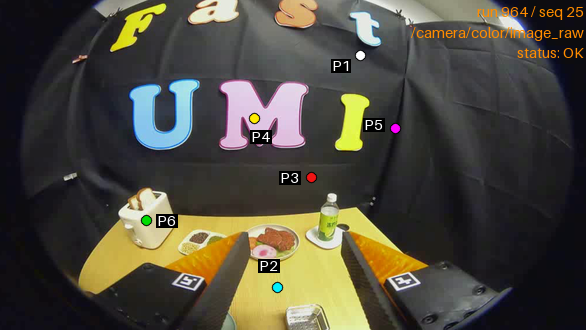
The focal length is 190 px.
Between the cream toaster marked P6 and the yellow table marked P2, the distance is 463 mm.
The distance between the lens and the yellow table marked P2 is 417 mm.
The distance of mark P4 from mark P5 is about 781 mm.
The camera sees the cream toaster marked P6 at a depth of 456 mm.
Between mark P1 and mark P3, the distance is 763 mm.
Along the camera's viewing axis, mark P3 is 920 mm out.
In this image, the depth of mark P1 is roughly 770 mm.
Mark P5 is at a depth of 970 mm.
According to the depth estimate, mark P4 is 757 mm from the camera.
